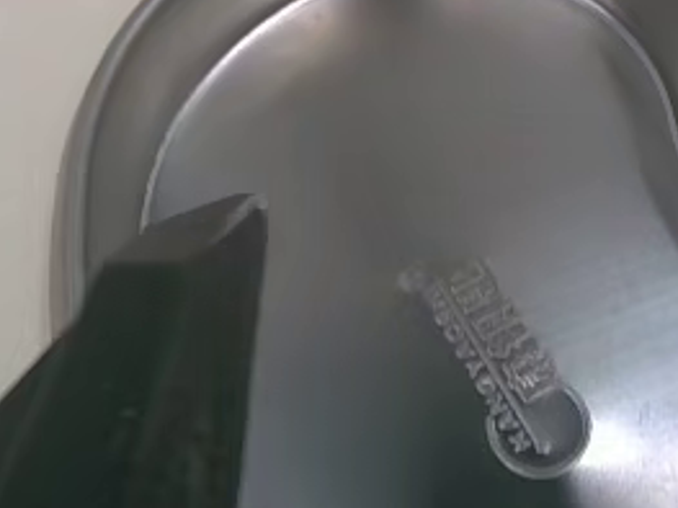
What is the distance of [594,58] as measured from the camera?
0.170 m

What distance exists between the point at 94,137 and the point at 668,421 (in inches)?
3.79

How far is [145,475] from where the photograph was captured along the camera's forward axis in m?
0.068

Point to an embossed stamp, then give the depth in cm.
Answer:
(496,367), 15.5 cm

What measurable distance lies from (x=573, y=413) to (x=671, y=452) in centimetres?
1.5

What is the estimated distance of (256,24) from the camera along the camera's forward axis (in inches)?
7.09

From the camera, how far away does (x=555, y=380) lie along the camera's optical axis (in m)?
0.152

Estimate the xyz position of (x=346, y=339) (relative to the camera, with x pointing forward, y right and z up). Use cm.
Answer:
(16.1, 0.2, -1.3)

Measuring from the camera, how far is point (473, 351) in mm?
157

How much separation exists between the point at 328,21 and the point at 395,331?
0.197 feet

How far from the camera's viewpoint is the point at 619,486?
144mm

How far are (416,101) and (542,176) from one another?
0.088 feet

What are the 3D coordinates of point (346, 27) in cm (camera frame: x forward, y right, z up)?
(18.4, 0.2, 4.2)

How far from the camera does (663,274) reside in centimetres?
15.4

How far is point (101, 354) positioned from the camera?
7.3cm
